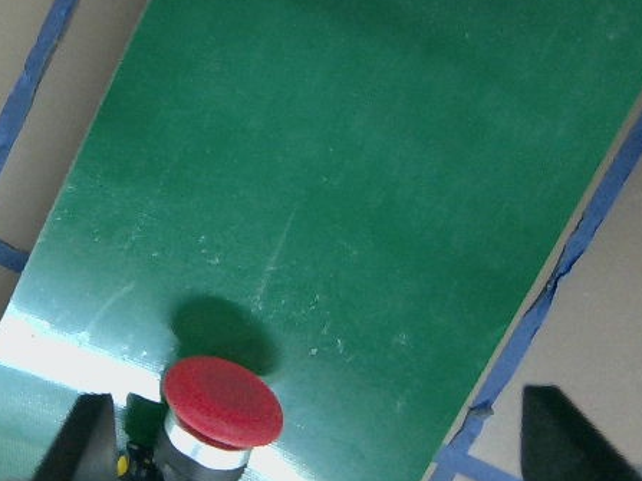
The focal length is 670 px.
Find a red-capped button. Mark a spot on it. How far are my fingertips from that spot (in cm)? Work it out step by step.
Where the fingertips would meet: pixel (313, 402), depth ≈ 16.0 cm
Red-capped button: pixel (219, 398), depth ≈ 20.8 cm
Forward = object depth - fingertip depth = 20.8 - 16.0 = 4.8 cm
Right of the fingertips ≈ -2.6 cm
Down from the fingertips ≈ 1.6 cm
Distance = √(forward² + right² + down²) = √(4.8² + (-2.6)² + 1.6²) = 5.7 cm
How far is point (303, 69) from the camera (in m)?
0.206
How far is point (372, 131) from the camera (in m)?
0.208
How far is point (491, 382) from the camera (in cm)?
30.0
